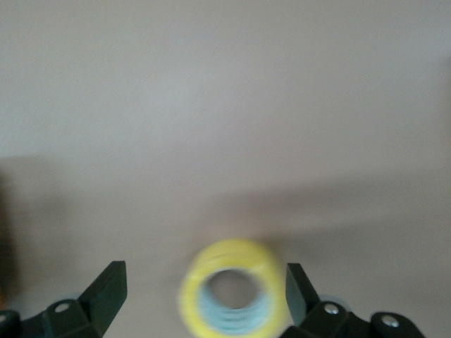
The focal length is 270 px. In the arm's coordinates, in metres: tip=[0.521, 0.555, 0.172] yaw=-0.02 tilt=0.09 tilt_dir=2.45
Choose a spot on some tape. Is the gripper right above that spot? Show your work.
Tape: pixel (233, 289)
Going straight down, the gripper lands at: (227, 210)
Gap right in the picture ≈ 0.007 m
Gap up in the picture ≈ -0.097 m
Picture right, in the arm's axes = (cos(yaw), sin(yaw)) = (cos(-0.02), sin(-0.02)) = (1.000, -0.020)
Picture up, in the arm's axes = (-sin(yaw), cos(yaw)) = (0.020, 1.000)
Move = gap right * picture right + gap up * picture up = 0.007 * (1.000, -0.020) + (-0.097) * (0.020, 1.000) = (0.005, -0.097) m
Goal = tip + move = (0.521, 0.555) + (0.005, -0.097) = (0.526, 0.458) m
Length of the move = sqrt(0.005^2 + (-0.097)^2) = 0.097 m
Lined up (within 0.02 m)? 0.097 >= 0.02, so no
